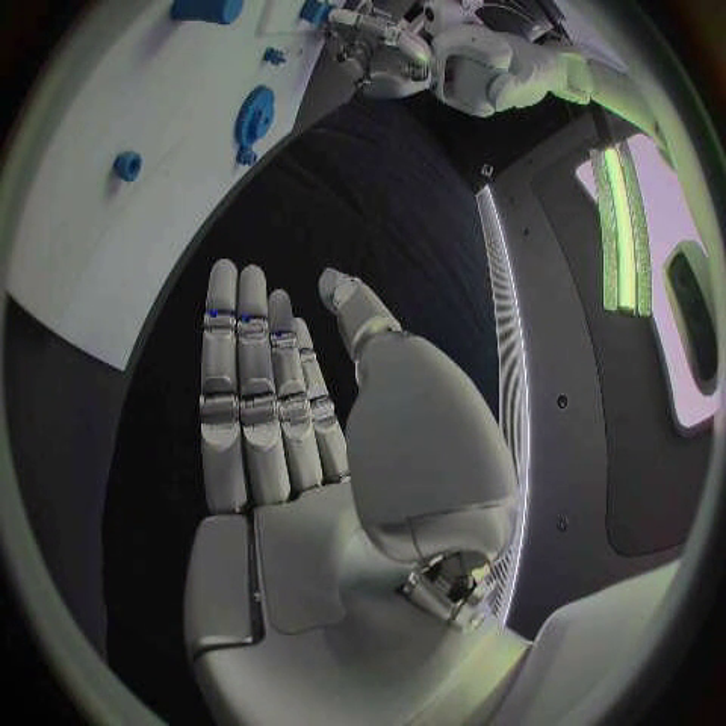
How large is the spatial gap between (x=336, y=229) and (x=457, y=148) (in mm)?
2431

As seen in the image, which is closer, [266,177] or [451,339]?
[266,177]

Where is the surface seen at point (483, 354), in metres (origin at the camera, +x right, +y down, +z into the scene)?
(0.872, -0.048, 1.260)

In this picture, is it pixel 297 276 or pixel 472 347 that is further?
pixel 472 347

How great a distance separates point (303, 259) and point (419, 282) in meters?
0.614

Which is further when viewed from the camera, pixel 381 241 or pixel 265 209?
pixel 381 241

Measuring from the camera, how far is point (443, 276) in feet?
3.773

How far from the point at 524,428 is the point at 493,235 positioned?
162.7 cm

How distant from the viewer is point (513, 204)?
5.159ft

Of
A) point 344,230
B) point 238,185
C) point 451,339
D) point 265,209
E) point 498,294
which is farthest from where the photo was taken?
point 498,294

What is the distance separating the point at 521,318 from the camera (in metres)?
1.385

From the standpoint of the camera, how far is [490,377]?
1.275 meters

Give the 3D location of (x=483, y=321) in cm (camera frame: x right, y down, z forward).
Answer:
(94.1, -25.1, 134.8)

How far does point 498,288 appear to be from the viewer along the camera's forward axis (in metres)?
1.550

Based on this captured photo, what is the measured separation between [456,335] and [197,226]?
1.202m

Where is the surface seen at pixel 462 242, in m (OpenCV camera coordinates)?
(0.853, -0.787, 1.431)

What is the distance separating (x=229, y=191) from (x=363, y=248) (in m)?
0.694

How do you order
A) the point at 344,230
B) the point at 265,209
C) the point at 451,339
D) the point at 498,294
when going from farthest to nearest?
the point at 498,294 > the point at 451,339 > the point at 344,230 > the point at 265,209

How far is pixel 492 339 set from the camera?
139.3cm

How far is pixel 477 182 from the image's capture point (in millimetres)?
2050

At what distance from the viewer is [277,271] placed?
2.003 ft

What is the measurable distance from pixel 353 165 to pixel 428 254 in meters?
0.592

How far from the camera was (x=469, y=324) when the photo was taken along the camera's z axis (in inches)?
48.18
